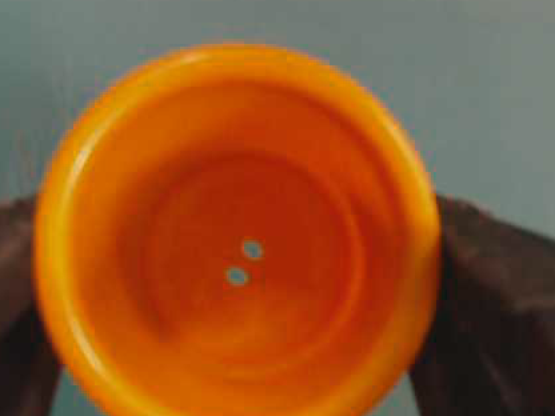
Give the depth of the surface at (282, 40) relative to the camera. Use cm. 25.6 cm
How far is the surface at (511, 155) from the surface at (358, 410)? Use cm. 16.2 cm
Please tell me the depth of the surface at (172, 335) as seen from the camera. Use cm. 14.4 cm
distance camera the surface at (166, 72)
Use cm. 11.6 cm
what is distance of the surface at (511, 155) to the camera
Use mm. 257 mm
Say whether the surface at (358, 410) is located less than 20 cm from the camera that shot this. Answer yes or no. yes
